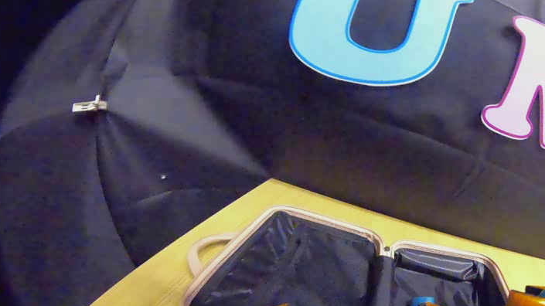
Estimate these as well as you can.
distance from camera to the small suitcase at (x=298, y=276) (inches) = 12.1
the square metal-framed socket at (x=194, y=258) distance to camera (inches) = not visible
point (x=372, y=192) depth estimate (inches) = 21.0
